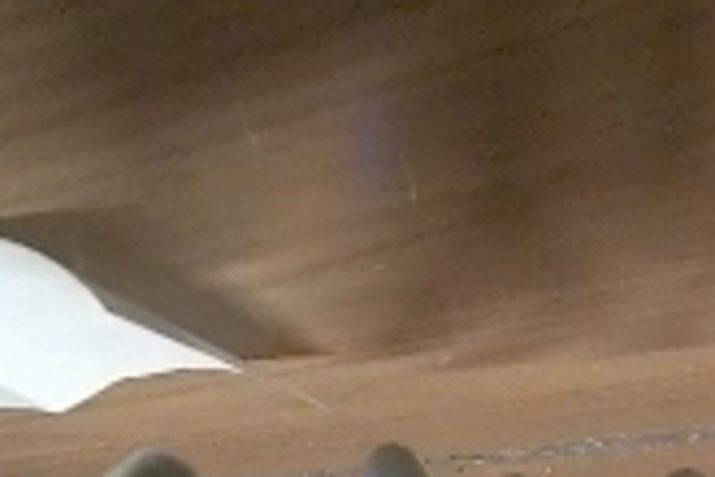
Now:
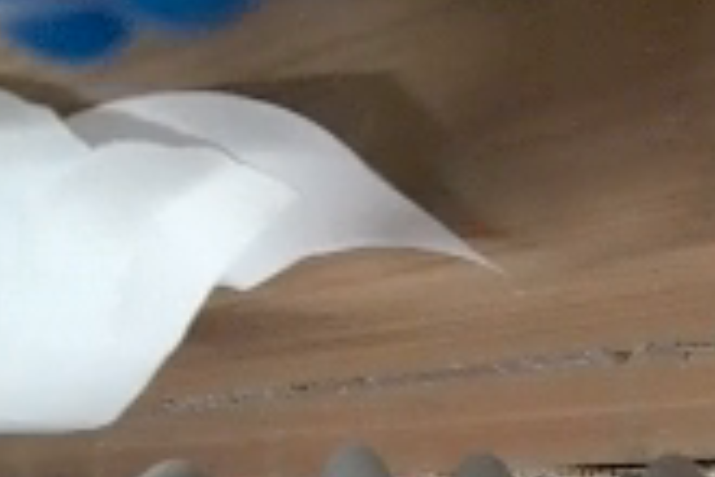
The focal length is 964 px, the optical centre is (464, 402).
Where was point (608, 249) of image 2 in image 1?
[363, 375]
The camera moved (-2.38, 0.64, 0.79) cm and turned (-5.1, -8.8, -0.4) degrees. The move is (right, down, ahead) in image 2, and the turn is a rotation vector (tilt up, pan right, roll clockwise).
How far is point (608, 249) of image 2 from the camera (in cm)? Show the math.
In image 1: (363, 375)
Lens distortion: small, but non-square pixels can throw off triangulation
Estimated depth ~ 24.0 cm
